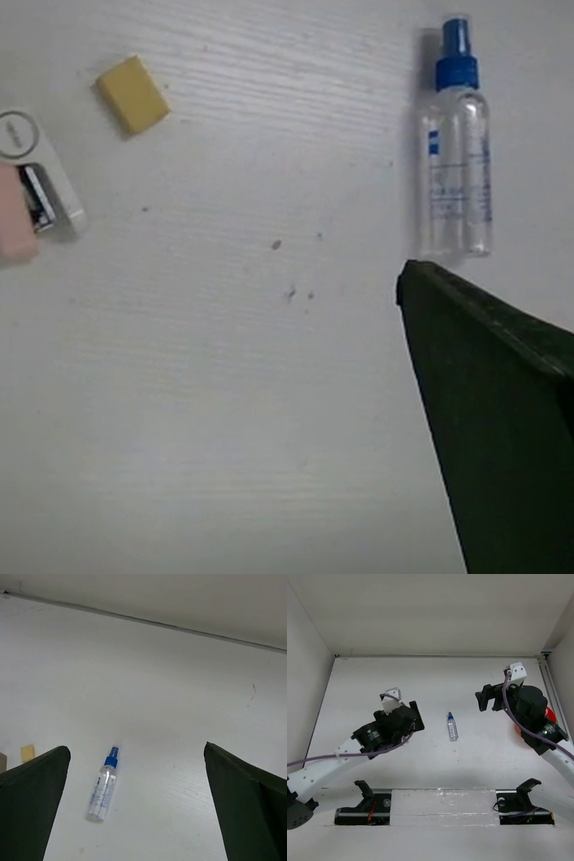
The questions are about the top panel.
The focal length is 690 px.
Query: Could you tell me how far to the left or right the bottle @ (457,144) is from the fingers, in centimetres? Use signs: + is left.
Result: -13.0
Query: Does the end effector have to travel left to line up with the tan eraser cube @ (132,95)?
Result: yes
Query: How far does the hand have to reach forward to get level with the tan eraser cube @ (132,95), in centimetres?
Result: 16.4
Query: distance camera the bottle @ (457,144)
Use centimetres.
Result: 35.8
